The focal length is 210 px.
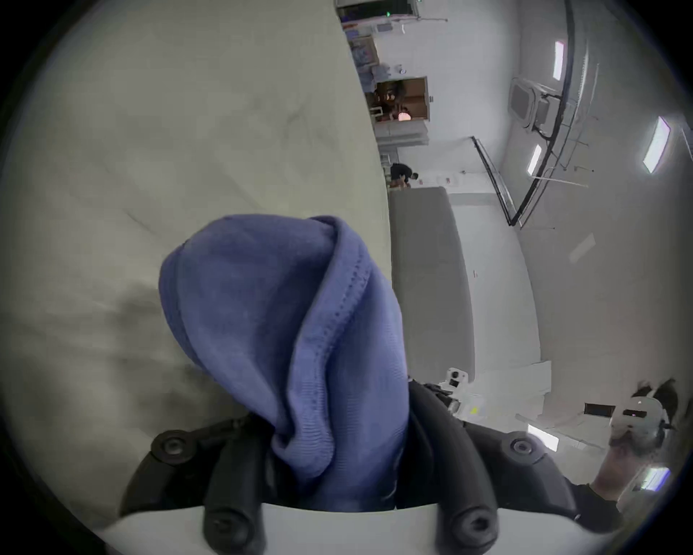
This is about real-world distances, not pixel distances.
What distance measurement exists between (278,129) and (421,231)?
1484 millimetres

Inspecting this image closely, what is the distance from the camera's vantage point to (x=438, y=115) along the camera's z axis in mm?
4540

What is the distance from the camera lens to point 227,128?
5.29 inches

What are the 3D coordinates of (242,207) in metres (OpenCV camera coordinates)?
(-0.097, -0.066, 0.170)

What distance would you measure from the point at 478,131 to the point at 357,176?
284.28 inches

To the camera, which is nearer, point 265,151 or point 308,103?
point 265,151

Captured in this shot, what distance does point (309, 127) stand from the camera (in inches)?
11.82

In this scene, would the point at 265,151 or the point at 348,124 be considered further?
the point at 348,124

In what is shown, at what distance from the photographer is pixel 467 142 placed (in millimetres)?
5072

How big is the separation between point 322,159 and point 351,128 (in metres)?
0.425

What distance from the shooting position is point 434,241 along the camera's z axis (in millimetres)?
1454

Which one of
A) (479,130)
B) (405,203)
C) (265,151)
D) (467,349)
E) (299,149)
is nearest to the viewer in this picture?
(265,151)

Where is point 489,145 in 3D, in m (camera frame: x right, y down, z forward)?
(4.792, -4.479, 4.851)

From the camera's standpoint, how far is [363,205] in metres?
0.718

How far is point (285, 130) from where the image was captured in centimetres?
23.0

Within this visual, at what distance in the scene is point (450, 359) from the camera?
1.094 meters

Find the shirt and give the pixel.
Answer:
(284,323)

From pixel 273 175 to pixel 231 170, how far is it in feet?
0.230
